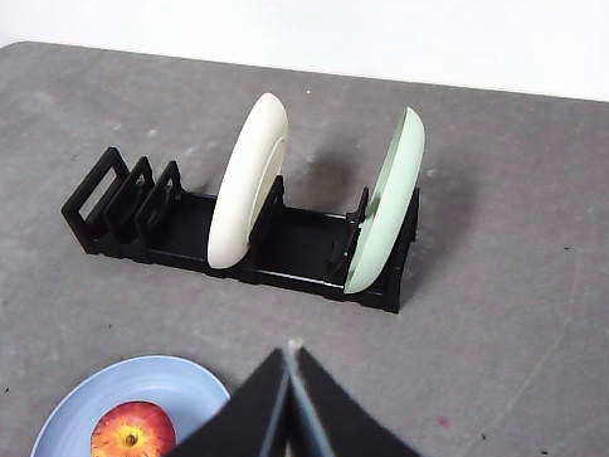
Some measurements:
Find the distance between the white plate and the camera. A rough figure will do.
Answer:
Roughly 54 cm.
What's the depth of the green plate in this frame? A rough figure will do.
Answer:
Roughly 49 cm.
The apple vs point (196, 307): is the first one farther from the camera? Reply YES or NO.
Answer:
NO.
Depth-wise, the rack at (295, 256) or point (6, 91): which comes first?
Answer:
The rack at (295, 256).
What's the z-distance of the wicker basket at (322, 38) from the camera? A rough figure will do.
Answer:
Not in frame.
